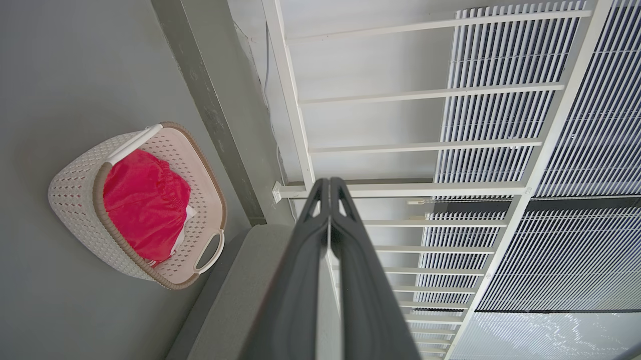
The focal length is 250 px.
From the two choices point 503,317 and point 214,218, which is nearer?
point 214,218

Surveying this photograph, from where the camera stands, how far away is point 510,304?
1406 mm

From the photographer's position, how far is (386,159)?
1124 millimetres

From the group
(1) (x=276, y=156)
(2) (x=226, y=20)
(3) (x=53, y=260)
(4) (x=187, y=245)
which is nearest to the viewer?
(3) (x=53, y=260)

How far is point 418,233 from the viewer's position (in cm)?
122.6

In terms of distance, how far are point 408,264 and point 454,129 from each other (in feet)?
2.797

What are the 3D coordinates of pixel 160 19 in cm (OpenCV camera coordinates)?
(-38.4, -36.8, 57.1)

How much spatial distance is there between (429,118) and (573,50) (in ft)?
1.521

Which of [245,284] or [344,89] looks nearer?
[245,284]

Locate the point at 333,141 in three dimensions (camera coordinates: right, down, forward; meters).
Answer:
(0.063, -0.139, 1.141)

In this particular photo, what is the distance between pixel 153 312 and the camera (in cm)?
52.6

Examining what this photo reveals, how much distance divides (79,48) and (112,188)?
0.844 feet

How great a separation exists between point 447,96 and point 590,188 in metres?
0.826

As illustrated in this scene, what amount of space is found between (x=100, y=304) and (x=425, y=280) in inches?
55.68

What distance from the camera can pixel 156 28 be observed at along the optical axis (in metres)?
0.571

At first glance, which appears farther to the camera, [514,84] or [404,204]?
[404,204]

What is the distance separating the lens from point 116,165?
0.414 metres

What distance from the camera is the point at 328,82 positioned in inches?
39.08

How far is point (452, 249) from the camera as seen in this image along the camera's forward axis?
1.143 metres

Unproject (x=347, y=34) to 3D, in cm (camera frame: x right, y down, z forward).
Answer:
(7.8, -38.5, 68.0)

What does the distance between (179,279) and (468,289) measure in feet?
4.632

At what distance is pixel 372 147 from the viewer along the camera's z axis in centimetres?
87.5

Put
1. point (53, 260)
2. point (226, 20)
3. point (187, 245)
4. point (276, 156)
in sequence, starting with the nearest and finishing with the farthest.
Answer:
point (53, 260)
point (187, 245)
point (226, 20)
point (276, 156)
